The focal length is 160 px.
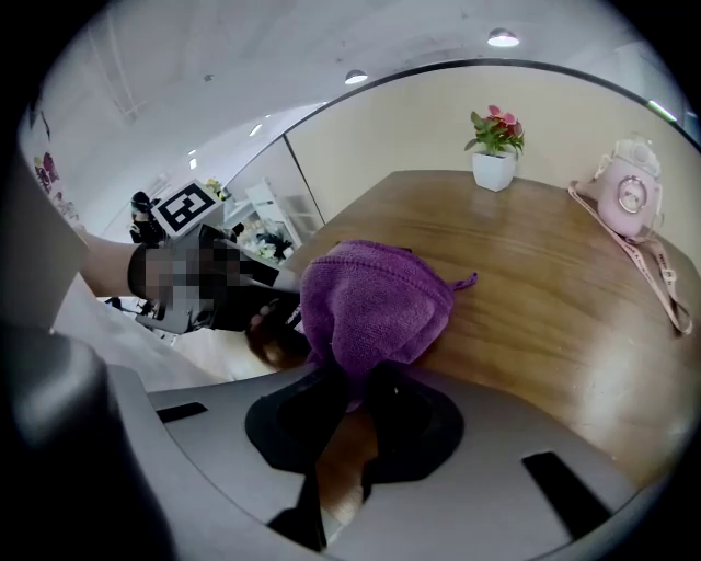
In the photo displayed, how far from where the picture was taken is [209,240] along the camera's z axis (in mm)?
127

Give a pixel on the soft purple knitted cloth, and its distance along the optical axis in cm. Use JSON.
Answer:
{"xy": [374, 298], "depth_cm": 9.7}

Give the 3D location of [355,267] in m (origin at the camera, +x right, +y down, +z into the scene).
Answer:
(-0.002, -0.007, 0.101)

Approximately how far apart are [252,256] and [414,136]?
47.9cm

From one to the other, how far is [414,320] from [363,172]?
59.0 centimetres

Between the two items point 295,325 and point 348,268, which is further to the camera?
point 295,325

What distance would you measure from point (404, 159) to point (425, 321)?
0.495m

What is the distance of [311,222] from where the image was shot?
1008 mm

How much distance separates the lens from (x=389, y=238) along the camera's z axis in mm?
235

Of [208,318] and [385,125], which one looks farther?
[385,125]

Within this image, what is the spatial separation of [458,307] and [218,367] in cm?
30.1

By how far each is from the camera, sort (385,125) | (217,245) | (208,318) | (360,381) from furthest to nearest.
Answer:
(385,125), (208,318), (217,245), (360,381)

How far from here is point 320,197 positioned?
2.525 ft

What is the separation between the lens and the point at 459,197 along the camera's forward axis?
25.7 cm

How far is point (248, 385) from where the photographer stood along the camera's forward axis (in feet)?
0.201

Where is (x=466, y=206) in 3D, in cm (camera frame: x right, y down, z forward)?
(17.7, -12.0, 23.4)

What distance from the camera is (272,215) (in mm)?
851

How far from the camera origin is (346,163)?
537 millimetres
